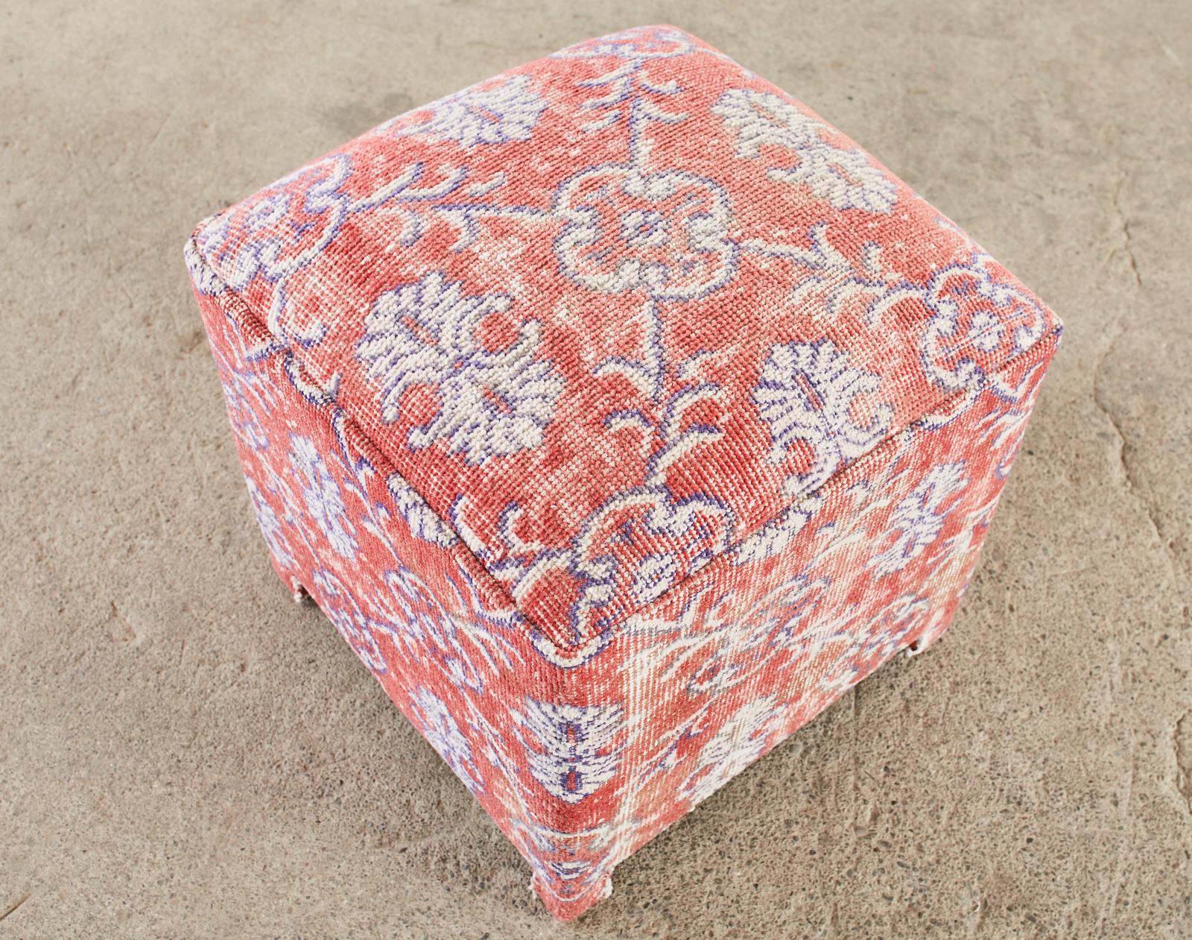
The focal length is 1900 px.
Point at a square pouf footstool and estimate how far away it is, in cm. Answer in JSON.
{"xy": [615, 426], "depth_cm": 123.0}
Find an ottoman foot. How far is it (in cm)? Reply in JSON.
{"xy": [570, 900], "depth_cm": 145.8}
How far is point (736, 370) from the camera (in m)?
1.257
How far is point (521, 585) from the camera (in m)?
1.191
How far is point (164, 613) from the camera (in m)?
1.685
